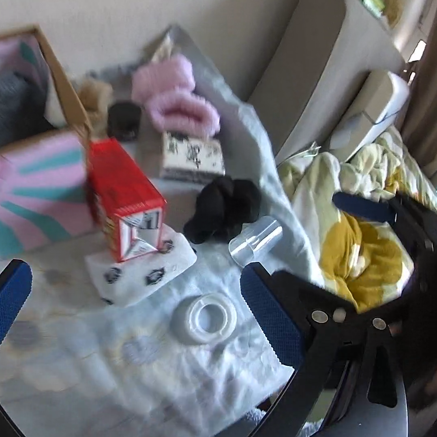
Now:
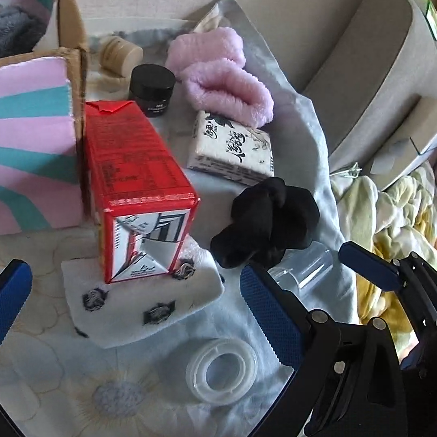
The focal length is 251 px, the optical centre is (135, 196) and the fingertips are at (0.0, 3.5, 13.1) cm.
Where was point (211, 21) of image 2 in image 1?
[165, 50]
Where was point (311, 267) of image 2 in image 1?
[261, 235]
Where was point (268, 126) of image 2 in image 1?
[218, 134]
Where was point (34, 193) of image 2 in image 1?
[57, 214]
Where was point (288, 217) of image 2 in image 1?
[236, 202]
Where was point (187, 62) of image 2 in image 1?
[148, 92]
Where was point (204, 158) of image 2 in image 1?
[170, 169]
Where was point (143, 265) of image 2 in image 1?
[140, 247]
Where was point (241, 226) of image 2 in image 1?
[202, 213]
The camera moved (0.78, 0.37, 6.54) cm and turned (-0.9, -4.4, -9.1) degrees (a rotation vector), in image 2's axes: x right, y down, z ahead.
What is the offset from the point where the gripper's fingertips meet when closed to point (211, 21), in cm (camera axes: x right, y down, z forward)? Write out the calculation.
Same point in image 1: (165, 50)
Lens distortion: too large to triangulate
Estimated depth: about 21.2 cm
Right of the camera: about 8.2 cm
Down from the camera: about -18.8 cm
From the fingertips = (right, down, depth) - fingertips = (8.2, -18.8, 21.2) - (0.0, 3.5, 13.1) = (8.2, -22.3, 8.1) cm
Would the fingertips close on that exact spot? no
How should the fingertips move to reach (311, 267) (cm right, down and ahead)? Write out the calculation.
Same point in image 1: (261, 235)
Lens distortion: too large to triangulate
Estimated depth: about 13.8 cm
Right of the camera: about 12.4 cm
Down from the camera: about 5.0 cm
From the fingertips = (right, down, depth) - fingertips = (12.4, 5.0, 13.8) - (0.0, 3.5, 13.1) = (12.4, 1.5, 0.7) cm
Would the fingertips close on that exact spot? no
